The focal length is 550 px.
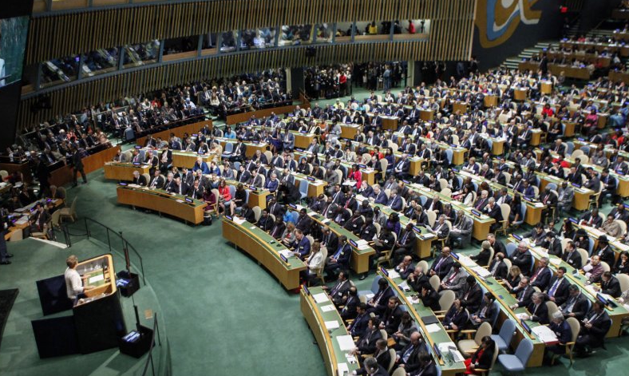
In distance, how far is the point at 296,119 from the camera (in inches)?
852

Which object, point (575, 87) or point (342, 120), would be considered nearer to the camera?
point (342, 120)

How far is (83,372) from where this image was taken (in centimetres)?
801

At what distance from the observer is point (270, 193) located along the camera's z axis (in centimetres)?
1508

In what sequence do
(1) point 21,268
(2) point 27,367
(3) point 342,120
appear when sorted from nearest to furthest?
(2) point 27,367, (1) point 21,268, (3) point 342,120

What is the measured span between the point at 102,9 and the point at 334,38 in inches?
451

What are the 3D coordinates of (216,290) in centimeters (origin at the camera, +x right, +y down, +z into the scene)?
(-205, 215, 1144)

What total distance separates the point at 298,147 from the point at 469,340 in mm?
12919

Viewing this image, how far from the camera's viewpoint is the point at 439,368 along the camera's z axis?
798 cm

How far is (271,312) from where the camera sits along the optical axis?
34.9ft

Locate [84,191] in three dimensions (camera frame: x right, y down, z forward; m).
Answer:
(-7.40, 0.13, 17.47)

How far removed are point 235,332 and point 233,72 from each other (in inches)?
610

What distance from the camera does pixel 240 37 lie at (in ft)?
75.5

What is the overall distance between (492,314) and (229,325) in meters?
4.72

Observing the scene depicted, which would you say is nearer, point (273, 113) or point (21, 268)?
point (21, 268)

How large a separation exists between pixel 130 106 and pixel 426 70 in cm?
1541

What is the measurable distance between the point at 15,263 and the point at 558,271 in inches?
407

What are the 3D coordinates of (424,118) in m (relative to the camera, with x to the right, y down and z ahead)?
(4.57, -2.90, 22.81)

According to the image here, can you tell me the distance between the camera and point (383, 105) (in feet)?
76.7

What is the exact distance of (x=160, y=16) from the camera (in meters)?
18.8

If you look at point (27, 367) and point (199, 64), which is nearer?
point (27, 367)

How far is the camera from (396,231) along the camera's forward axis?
40.1 feet

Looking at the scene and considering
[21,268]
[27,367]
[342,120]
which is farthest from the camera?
[342,120]
